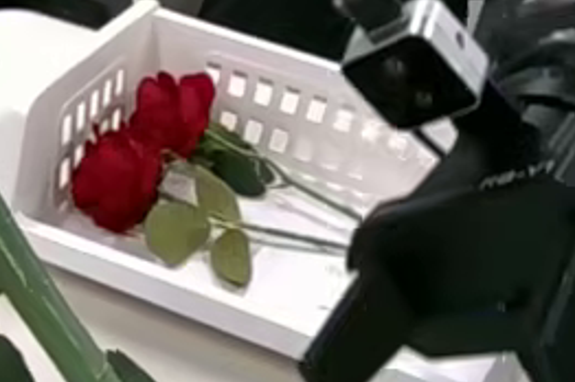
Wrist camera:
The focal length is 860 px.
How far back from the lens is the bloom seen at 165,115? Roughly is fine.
70 cm
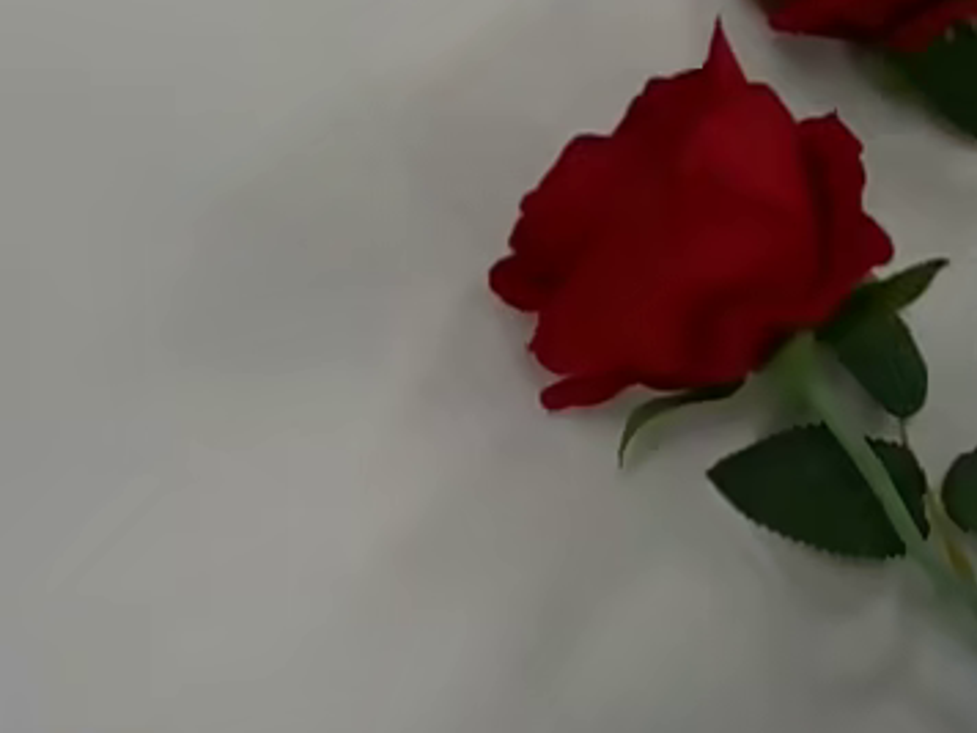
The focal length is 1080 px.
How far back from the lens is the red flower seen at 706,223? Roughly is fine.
21 cm
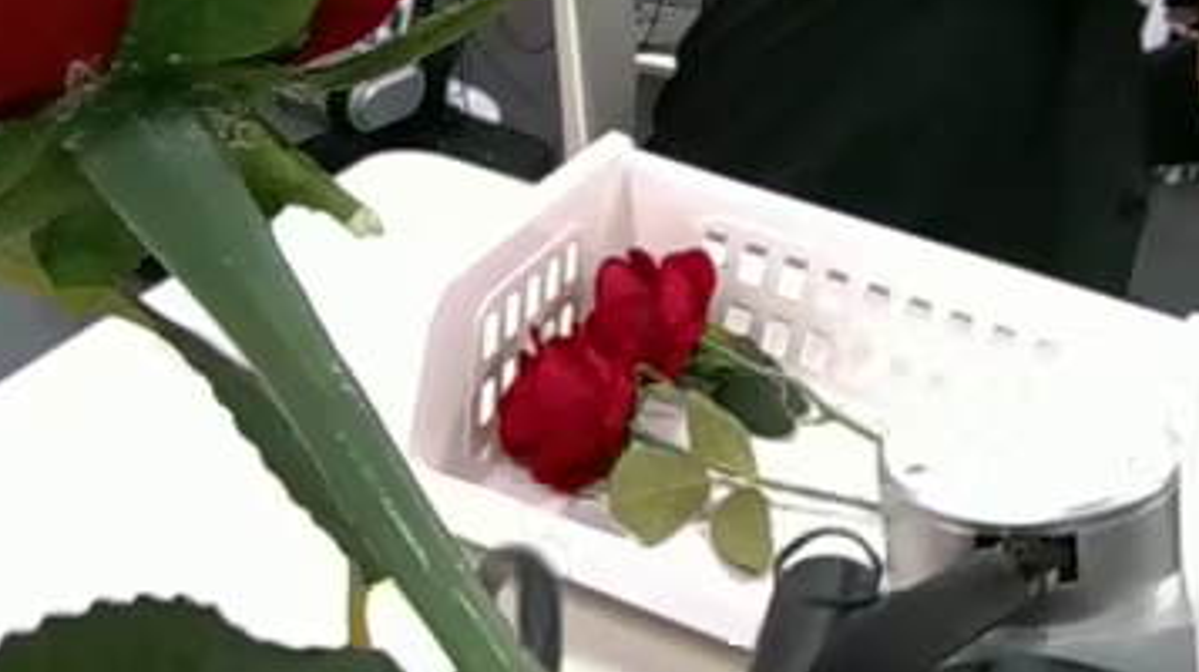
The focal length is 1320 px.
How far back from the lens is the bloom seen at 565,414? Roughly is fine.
63 cm
